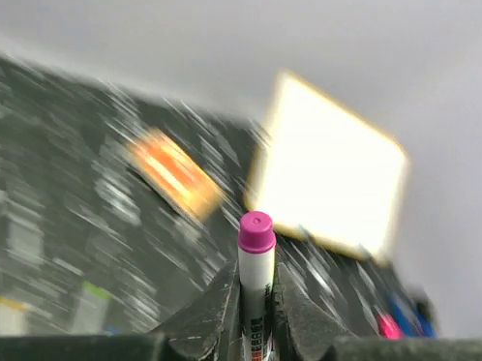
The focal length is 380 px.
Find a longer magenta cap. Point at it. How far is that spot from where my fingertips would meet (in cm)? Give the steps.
Where the fingertips would meet: pixel (257, 272), depth ≈ 14.9 cm
Longer magenta cap: pixel (256, 236), depth ≈ 10.1 cm
Ahead = object depth - fingertip depth = 10.1 - 14.9 = -4.8 cm
Right of the fingertips ≈ 0.0 cm
Down from the fingertips ≈ -1.6 cm
Total distance = √(ahead² + right² + down²) = √((-4.8)² + 0.0² + (-1.6)²) = 5.1 cm
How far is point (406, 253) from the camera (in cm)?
77.7
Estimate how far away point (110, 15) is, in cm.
44.3
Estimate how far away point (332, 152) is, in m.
0.590
